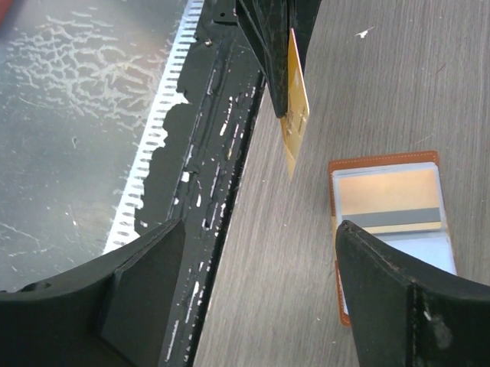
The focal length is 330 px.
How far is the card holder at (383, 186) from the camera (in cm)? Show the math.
Physical span ≈ 9.9 cm
Edge pixels: (331, 223), (444, 211)
Span in pixels = √((444 − 331)² + (223 − 211)²) = 114 px
Distance from the camera = focal length × physical span / span in pixels = 330 × 9.9 / 114 = 28.7 cm
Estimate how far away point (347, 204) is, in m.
0.310
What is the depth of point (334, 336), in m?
0.296
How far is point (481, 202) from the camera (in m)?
0.300
